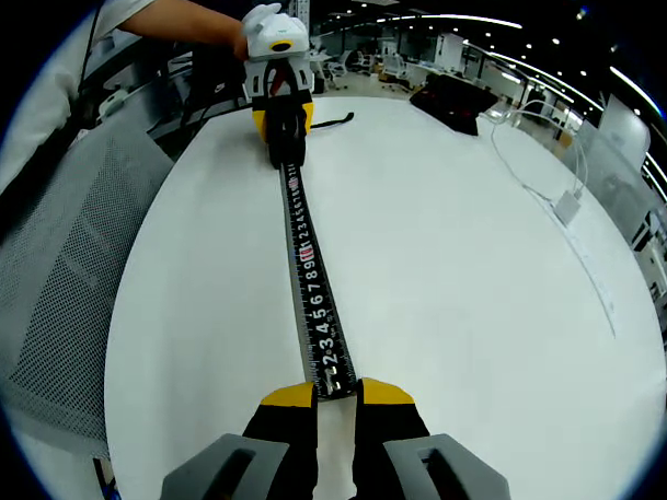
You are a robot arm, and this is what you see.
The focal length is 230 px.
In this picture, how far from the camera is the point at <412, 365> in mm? Around 132 mm
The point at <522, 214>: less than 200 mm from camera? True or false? False
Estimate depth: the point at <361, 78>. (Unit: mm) Around 3790 mm
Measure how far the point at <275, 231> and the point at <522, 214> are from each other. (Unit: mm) Around 317 mm
